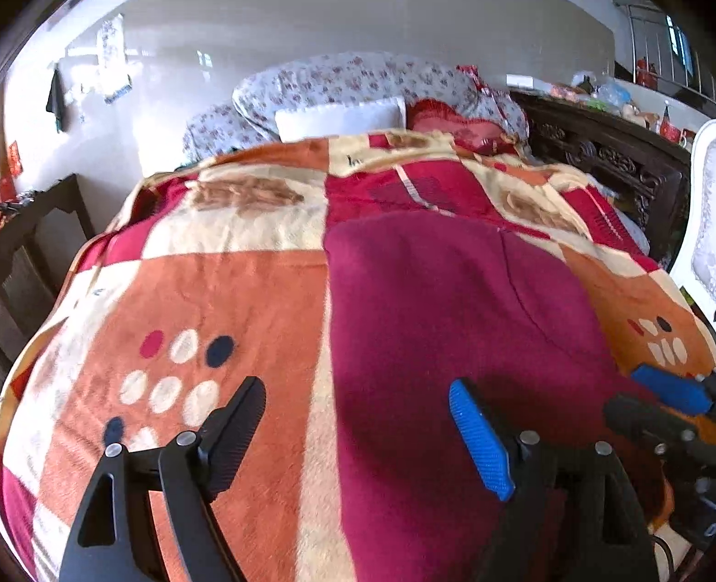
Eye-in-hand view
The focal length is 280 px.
Input: What's the camera depth reading for point [467, 443]?
Output: Around 8.6 cm
Input: What's the camera depth reading for point [534, 334]?
Output: Around 13.7 cm
Input: What's the camera depth reading for point [423, 437]?
Output: Around 10.6 cm
Input: What's the camera depth reading for point [553, 379]?
Output: Around 11.2 cm
Input: What's the camera depth reading for point [130, 175]?
Output: Around 103.7 cm
Input: What's the camera depth reading for point [391, 143]?
Output: Around 50.9 cm
Input: Distance of point [437, 515] from the lens?
Output: Around 8.0 cm
